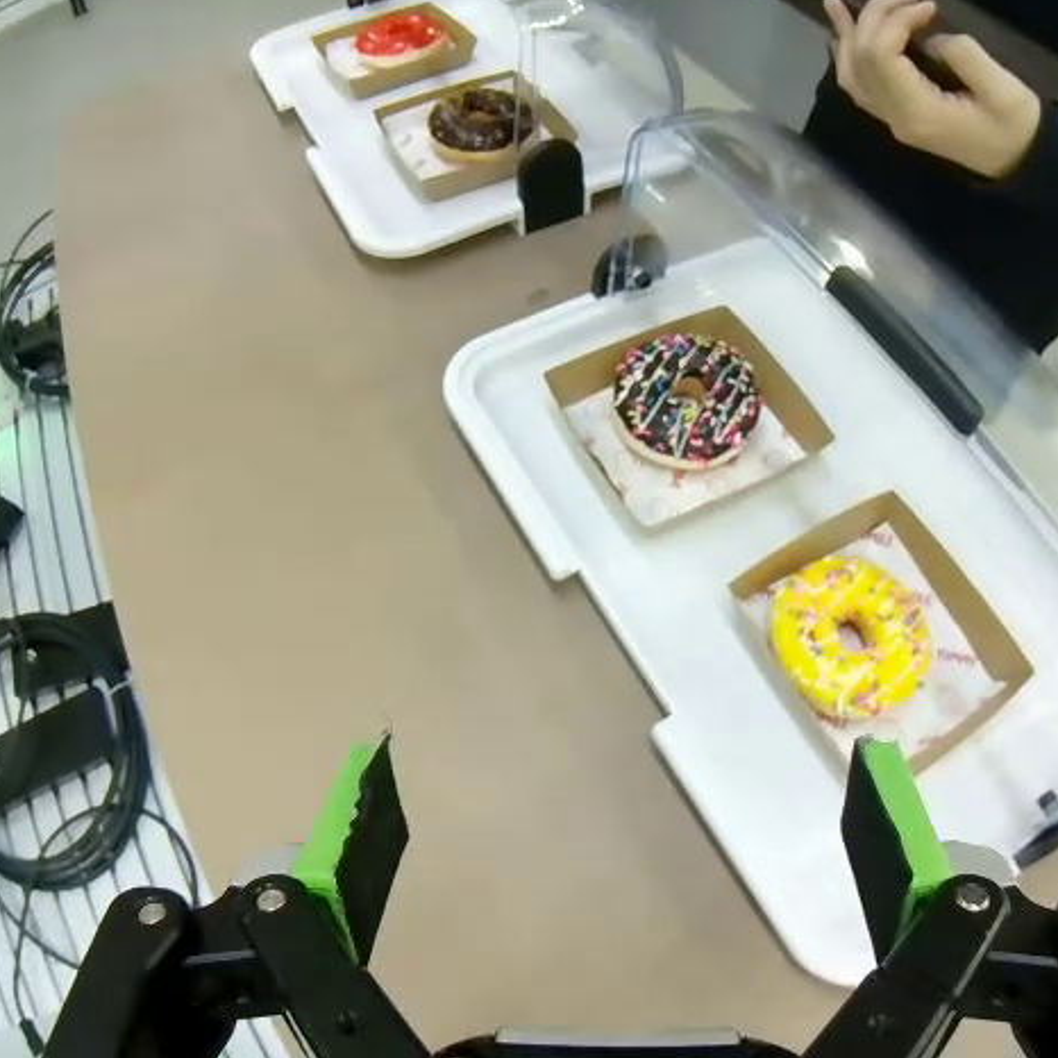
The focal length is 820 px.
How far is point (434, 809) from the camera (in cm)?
41.2
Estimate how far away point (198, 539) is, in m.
0.482
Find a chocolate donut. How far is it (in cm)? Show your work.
Position in the image: (686, 391)
Edge pixels: (614, 401), (761, 401)
Size in the image = 761 - 614 = 147 px
Real size ~ 9.2 cm
Depth = focal length * real size / size in the image = 820 * 9.2 / 147 = 51.3 cm
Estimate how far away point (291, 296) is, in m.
0.581
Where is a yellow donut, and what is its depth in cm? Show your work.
Position in the image: (838, 593)
Edge pixels: (807, 566), (893, 704)
Size in the image = sqrt((893 - 807)**2 + (704 - 566)**2) = 163 px
Real size ~ 9.0 cm
Depth = focal length * real size / size in the image = 820 * 9.0 / 163 = 45.3 cm
